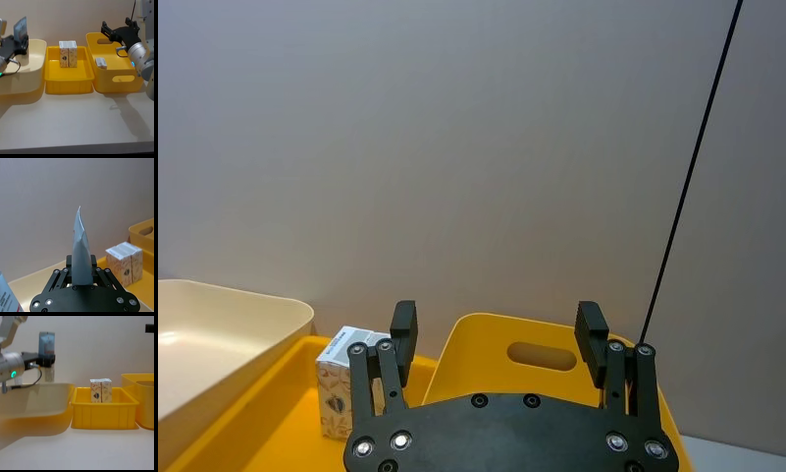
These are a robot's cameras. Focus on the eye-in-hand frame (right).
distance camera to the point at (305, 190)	0.447 m
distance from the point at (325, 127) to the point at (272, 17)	0.116 m
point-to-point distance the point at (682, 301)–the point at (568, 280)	0.121 m
